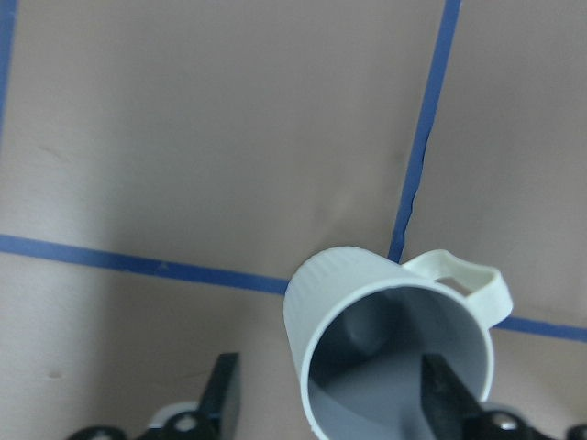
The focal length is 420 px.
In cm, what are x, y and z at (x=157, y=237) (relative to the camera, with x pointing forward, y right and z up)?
(29.2, -9.6, -1.3)

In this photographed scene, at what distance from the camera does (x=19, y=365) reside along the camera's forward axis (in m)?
0.290

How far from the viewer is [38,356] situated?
29.1cm

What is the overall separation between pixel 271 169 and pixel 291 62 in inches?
2.92

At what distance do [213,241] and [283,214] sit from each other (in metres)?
0.053

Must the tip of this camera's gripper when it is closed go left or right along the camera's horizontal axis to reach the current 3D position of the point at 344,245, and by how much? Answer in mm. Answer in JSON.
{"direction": "right", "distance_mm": 23}

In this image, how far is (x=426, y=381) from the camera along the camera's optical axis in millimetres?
145

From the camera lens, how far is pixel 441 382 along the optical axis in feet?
0.428

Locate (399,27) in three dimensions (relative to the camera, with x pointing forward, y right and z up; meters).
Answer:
(0.299, 0.072, 0.135)

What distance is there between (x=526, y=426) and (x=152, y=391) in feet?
0.873

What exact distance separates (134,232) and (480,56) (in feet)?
0.908

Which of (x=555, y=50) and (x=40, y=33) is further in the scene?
(x=555, y=50)

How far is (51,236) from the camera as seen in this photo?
0.283 meters

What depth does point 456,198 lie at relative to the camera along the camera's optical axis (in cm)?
31.9

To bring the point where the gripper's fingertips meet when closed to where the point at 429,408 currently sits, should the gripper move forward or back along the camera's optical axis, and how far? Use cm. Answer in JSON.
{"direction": "back", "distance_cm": 1.9}

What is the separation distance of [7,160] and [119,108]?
80mm

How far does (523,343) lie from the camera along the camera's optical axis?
344mm

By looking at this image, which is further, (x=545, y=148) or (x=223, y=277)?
(x=545, y=148)

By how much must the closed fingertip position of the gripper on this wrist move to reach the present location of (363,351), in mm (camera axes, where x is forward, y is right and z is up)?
(139, 35, -35)

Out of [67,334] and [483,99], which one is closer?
[67,334]

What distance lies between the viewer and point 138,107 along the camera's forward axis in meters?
0.282

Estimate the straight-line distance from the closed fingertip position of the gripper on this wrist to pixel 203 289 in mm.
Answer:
160

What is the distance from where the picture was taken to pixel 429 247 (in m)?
0.320

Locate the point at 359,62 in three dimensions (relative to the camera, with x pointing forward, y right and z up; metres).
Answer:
(0.298, 0.043, 0.110)

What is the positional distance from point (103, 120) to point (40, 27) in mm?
69
